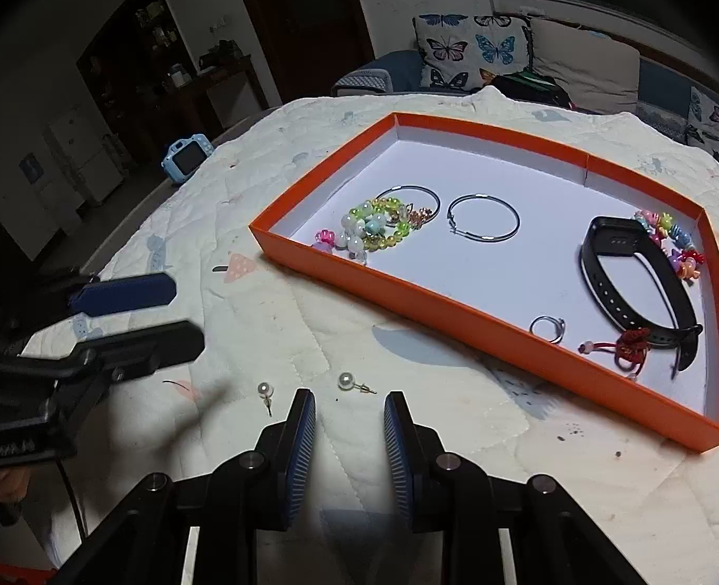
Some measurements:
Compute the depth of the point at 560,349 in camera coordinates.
10.5 cm
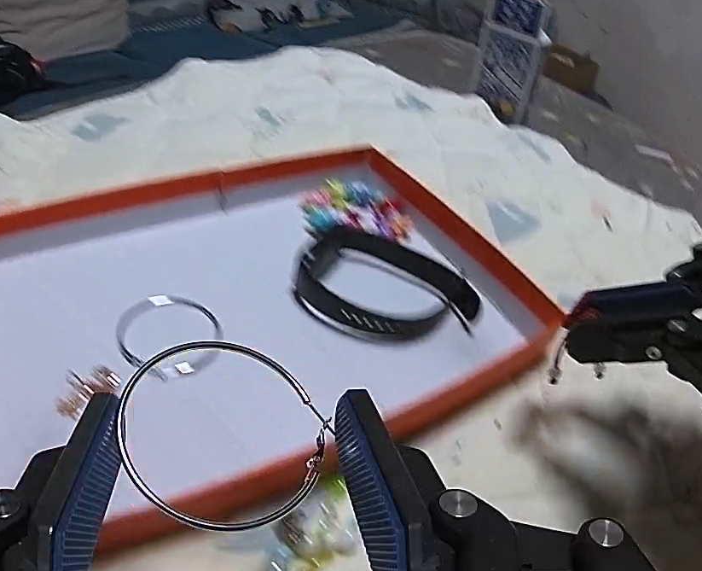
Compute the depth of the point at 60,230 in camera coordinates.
26.6 cm
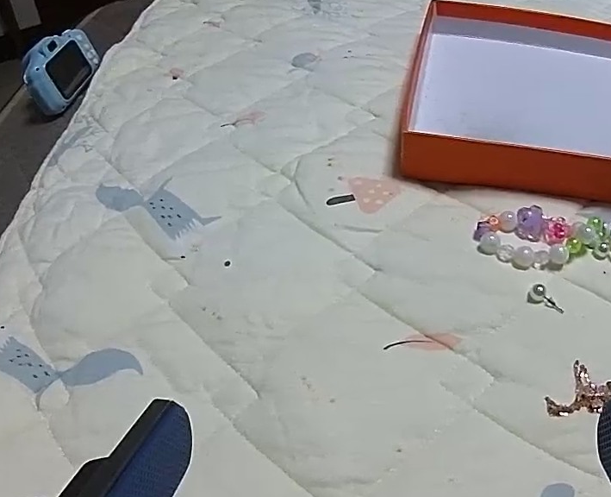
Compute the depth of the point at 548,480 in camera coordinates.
16.7 cm
